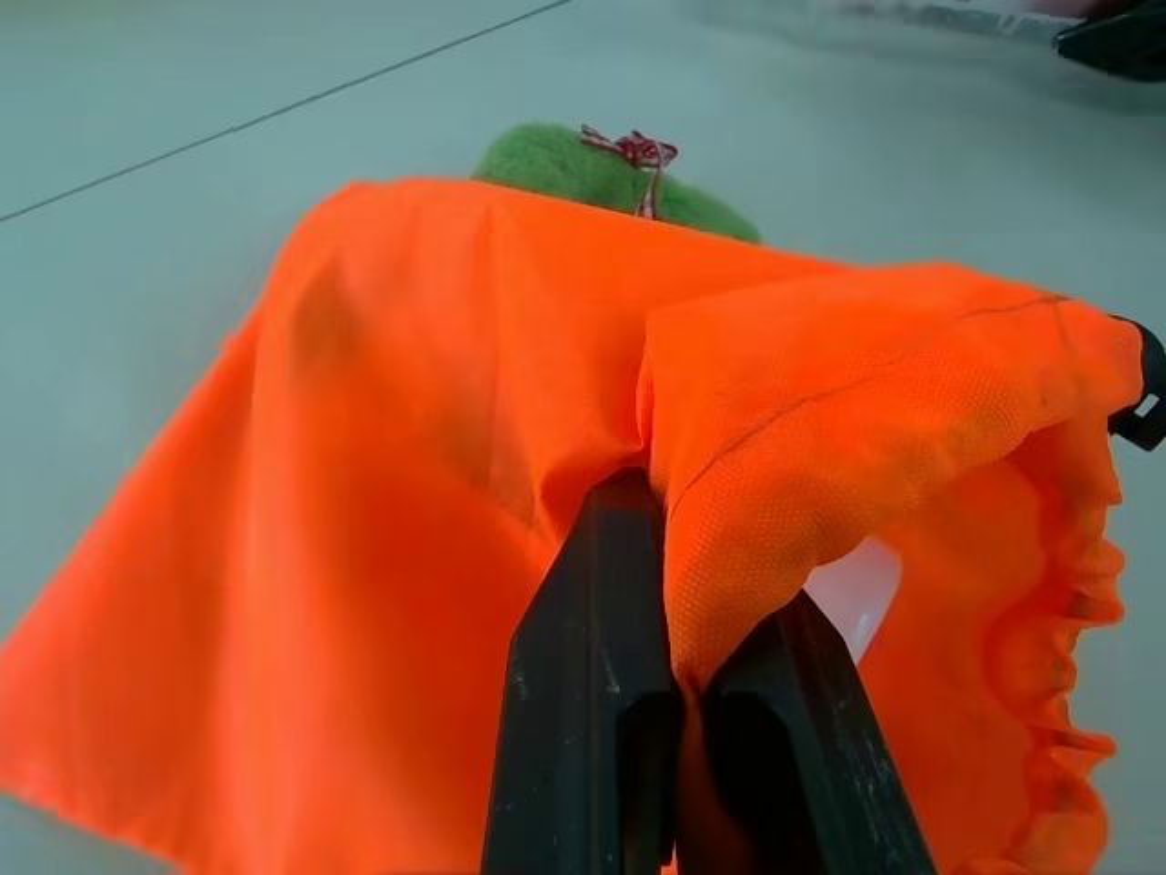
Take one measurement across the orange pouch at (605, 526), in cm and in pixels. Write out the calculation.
Actual size ≈ 17.0 cm
Endpoints: (95, 526), (1104, 526)
Size in the image = 1104 - 95 = 1009 px
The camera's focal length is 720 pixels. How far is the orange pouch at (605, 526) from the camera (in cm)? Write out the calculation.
Distance = focal length * actual size / size in the image = 720 * 17.0 / 1009 = 12.1 cm
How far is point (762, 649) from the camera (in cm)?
6.1
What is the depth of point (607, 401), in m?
0.090
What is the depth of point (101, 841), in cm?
11.7
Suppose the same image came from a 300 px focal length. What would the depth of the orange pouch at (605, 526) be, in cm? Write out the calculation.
Distance = focal length * actual size / size in the image = 300 * 17.0 / 1009 = 5.1 cm
